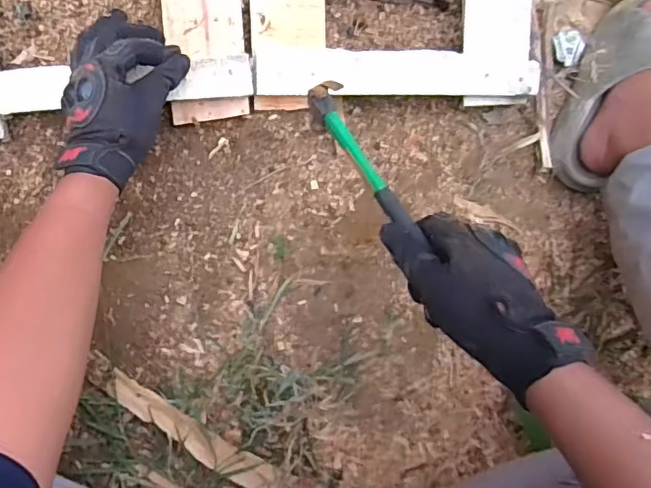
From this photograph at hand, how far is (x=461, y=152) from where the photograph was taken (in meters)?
0.702

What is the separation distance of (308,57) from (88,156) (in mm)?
281

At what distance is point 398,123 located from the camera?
0.681 m

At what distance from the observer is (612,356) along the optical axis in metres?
0.717

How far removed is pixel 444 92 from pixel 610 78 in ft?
0.829

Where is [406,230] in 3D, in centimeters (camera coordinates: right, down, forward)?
(6.5, -1.5, 46.4)

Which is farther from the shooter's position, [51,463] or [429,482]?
[429,482]

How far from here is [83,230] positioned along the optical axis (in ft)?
1.347

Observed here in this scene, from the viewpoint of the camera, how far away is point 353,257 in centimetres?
62.3

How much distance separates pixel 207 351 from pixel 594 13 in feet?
2.267

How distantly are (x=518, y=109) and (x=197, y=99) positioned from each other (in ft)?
1.402

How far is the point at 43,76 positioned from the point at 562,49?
0.670 m

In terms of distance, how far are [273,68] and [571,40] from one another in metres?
0.435

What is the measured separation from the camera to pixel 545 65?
2.340 ft

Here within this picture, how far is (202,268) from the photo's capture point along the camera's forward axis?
581 mm

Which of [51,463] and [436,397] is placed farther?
[436,397]

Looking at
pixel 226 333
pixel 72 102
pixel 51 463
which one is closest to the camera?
pixel 51 463

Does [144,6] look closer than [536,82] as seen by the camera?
Yes

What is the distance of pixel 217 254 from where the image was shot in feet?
1.928

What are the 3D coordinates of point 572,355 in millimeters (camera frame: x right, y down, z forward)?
(154, 66, 377)

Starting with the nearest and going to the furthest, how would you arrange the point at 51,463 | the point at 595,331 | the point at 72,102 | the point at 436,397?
the point at 51,463
the point at 72,102
the point at 436,397
the point at 595,331

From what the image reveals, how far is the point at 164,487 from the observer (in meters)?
0.539

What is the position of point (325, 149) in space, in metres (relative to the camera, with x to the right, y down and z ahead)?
(-0.002, -0.117, 0.636)
